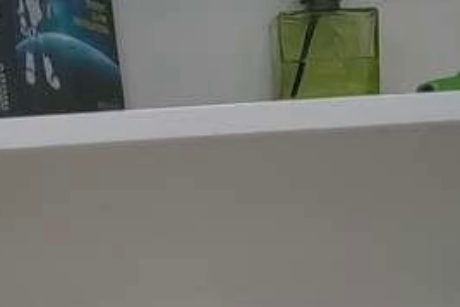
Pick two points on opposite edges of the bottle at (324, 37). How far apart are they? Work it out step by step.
Actual span: about 9.2 cm
Edge pixels: (275, 37), (378, 37)
Apparent span = 378 - 275 = 103 px
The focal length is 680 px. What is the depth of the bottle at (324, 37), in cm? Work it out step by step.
Depth = focal length * actual span / apparent span = 680 * 9.2 / 103 = 60.7 cm
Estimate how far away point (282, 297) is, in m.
0.672
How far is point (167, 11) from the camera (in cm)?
61.9
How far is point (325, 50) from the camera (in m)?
0.601
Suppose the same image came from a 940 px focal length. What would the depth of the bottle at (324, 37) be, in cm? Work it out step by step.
Depth = focal length * actual span / apparent span = 940 * 9.2 / 103 = 84.0 cm
